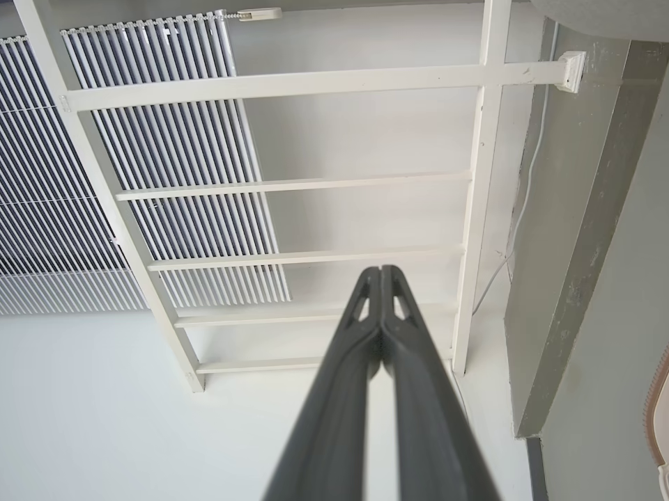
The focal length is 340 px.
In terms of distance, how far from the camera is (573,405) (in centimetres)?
76.6

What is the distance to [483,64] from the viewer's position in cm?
62.2

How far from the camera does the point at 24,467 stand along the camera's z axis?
112.0 centimetres

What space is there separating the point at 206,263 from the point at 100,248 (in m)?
0.382

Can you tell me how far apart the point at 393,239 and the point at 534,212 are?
0.432 meters

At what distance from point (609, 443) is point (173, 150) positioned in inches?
45.30

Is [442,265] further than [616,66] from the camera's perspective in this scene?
Yes

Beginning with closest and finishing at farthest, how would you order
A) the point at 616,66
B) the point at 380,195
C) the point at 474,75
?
the point at 616,66 → the point at 474,75 → the point at 380,195

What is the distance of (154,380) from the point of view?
3.771ft

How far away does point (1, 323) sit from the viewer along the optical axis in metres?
1.238

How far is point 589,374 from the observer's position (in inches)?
27.45

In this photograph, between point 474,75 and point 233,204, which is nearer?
point 474,75

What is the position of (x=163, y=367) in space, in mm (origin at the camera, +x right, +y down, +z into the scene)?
(-551, 379, 1158)

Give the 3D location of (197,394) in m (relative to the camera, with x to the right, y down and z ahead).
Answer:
(-0.432, 0.461, 1.128)

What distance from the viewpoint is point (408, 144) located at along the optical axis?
92.5 centimetres

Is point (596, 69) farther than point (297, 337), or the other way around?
point (297, 337)

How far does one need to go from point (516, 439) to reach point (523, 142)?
901 mm

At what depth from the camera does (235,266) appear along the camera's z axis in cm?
99.6

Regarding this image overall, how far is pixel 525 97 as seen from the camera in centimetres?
76.7

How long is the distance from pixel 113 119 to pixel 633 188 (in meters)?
1.055

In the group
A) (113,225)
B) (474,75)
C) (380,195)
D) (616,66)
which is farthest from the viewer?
(380,195)

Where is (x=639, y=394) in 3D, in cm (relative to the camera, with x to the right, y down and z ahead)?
(55.3, 26.3, 55.4)

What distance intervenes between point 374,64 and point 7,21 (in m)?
0.831
